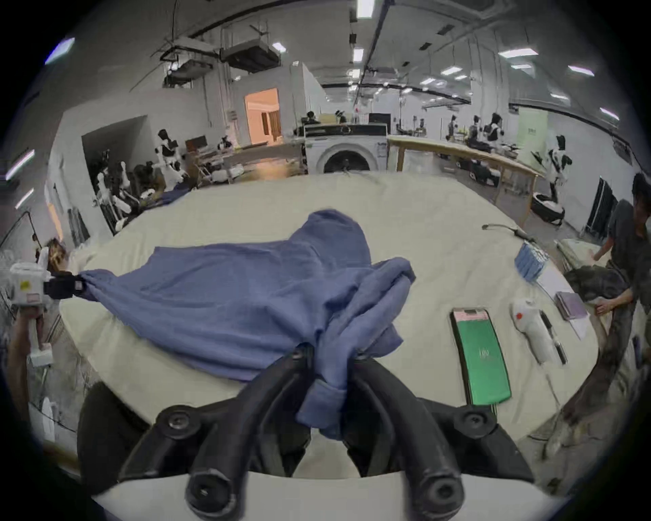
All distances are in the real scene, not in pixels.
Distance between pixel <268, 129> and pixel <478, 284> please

676.4 cm

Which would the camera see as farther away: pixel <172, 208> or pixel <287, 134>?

pixel <287, 134>

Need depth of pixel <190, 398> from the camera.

17.0 cm

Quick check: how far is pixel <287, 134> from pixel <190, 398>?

659.0 cm

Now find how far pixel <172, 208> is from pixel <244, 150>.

83.2 cm

